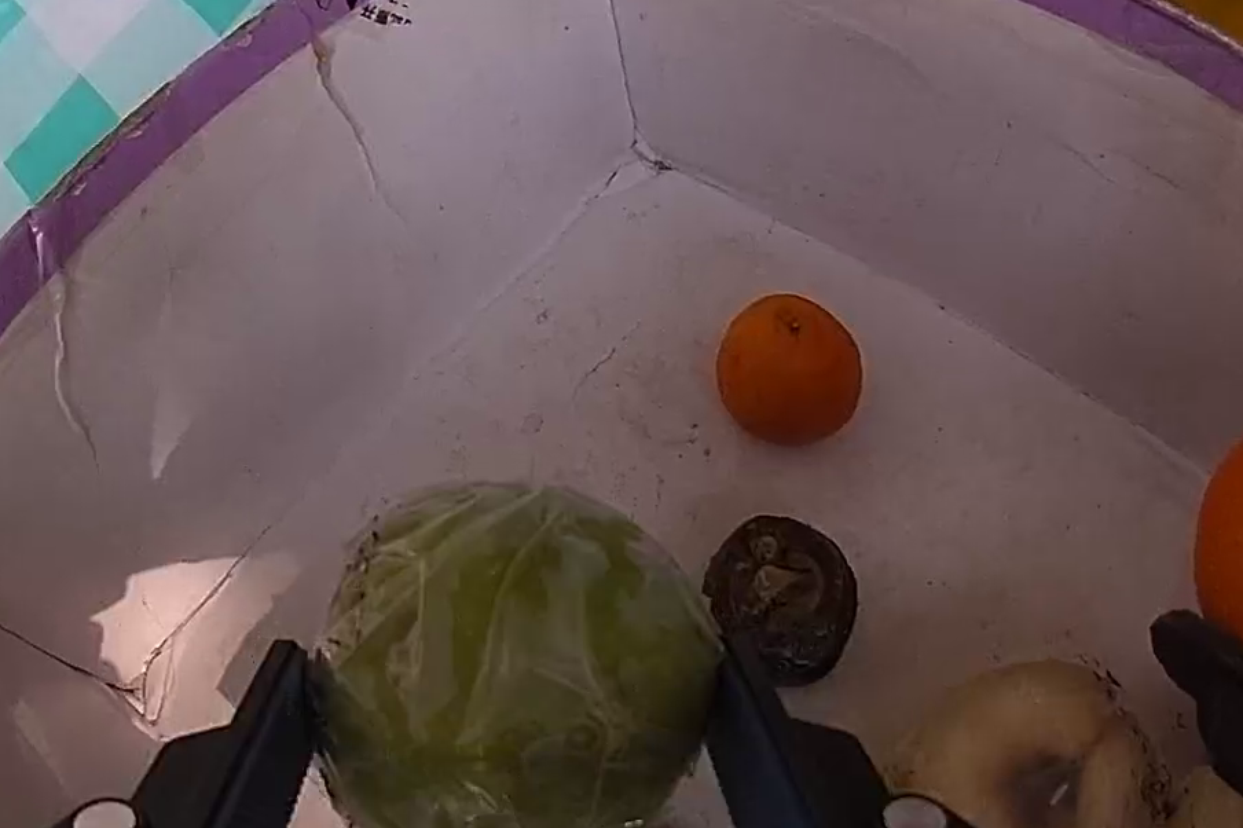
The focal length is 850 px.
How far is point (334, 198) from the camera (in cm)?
20.7
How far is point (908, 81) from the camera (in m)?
0.180
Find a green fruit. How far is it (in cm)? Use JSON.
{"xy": [513, 658], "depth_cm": 9.6}
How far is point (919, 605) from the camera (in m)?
0.188
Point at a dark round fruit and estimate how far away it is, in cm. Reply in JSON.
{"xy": [780, 589], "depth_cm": 17.6}
